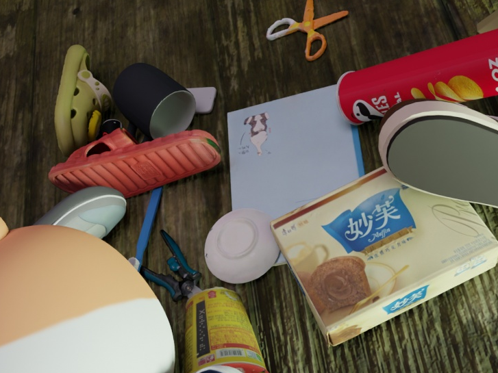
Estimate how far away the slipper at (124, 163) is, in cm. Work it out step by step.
Opposite edges: (58, 163), (218, 163)
Actual span parallel to the image plane ≈ 22.1 cm
Span in pixels = 218 - 58 = 160 px
Focal length ≈ 630 px
Depth = focal length × actual span / span in pixels = 630 × 22.1 / 160 = 87.0 cm
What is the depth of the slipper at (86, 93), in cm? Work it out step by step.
Opposite edges: (86, 50), (64, 155)
Actual span parallel to the image plane ≈ 16.7 cm
Span in pixels = √((86 - 64)² + (155 - 50)²) = 107 px
Depth = focal length × actual span / span in pixels = 630 × 16.7 / 107 = 98.3 cm
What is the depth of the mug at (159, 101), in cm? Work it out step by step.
Opposite edges: (117, 76), (187, 127)
Actual span parallel to the image plane ≈ 12.5 cm
Span in pixels = √((187 - 117)² + (127 - 76)²) = 87 px
Depth = focal length × actual span / span in pixels = 630 × 12.5 / 87 = 90.5 cm
